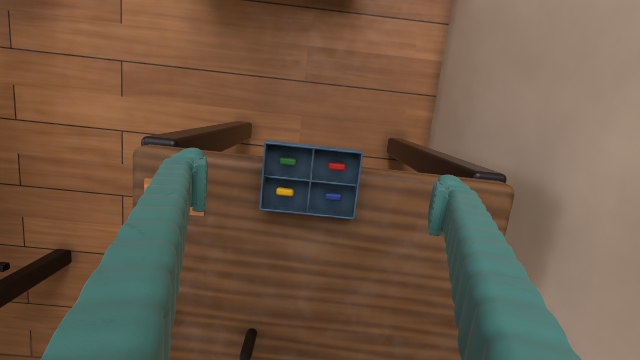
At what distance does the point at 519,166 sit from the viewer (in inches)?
27.55

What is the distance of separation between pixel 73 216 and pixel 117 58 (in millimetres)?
610

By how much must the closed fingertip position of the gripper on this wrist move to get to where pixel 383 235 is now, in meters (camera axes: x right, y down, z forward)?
(0.099, 0.080, 0.236)

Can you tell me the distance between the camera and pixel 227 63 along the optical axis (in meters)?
1.19

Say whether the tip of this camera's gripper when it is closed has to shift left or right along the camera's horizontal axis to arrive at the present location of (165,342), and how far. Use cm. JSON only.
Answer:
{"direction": "left", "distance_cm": 4.4}

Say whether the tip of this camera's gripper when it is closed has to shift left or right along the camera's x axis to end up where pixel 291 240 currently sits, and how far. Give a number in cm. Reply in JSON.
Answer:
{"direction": "left", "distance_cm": 4.4}

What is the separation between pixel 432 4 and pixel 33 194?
5.184 ft

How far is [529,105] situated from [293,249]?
546mm

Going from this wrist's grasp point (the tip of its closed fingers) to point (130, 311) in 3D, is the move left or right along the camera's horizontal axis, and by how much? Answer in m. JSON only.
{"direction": "left", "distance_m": 0.046}

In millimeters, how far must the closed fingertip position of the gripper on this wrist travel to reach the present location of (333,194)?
210

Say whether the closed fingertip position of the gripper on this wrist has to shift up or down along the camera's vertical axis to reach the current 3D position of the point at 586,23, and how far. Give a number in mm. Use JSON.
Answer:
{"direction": "up", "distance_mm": 261}

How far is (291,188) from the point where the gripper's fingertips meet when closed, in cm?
22.0

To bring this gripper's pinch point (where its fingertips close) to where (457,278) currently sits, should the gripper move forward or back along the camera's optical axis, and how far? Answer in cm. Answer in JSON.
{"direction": "back", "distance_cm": 14.4}

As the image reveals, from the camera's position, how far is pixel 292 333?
572mm

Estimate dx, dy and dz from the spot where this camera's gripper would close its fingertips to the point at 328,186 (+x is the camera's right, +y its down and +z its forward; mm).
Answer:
(13, 3, 216)

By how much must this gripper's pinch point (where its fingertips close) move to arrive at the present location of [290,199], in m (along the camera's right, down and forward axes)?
(-0.044, 0.023, 0.219)

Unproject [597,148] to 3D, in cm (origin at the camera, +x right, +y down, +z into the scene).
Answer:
(41.3, -4.7, 51.4)

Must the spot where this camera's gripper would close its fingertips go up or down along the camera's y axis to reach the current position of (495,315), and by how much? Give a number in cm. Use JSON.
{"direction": "down", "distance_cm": 3.3}

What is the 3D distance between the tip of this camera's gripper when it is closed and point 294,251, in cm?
26.5

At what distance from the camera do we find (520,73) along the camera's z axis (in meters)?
0.73
